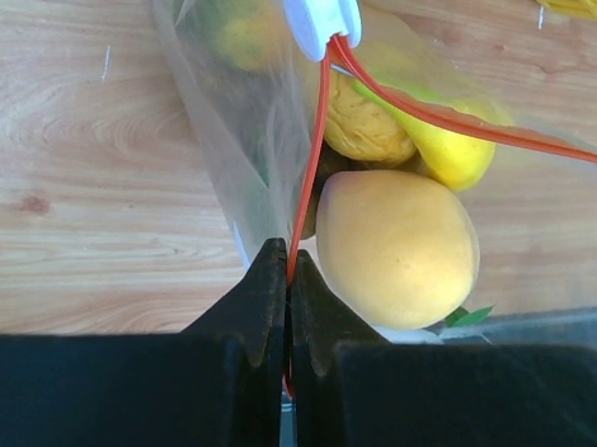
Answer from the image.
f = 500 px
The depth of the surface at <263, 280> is 113 millimetres.
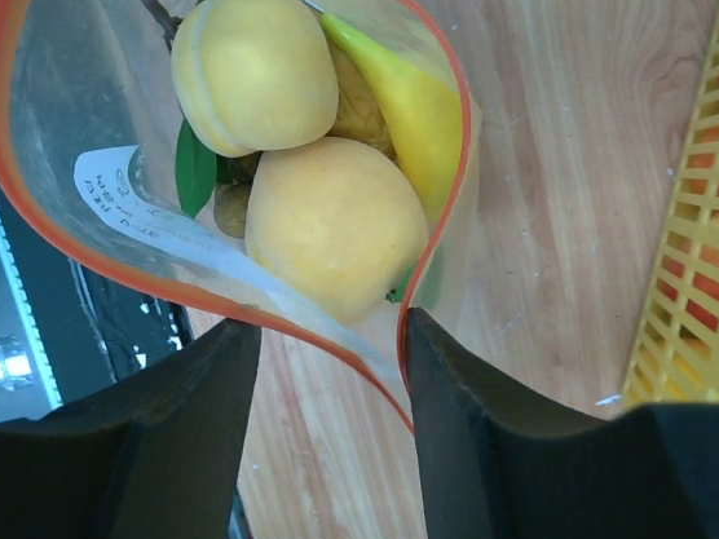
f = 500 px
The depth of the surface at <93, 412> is 72 millimetres.
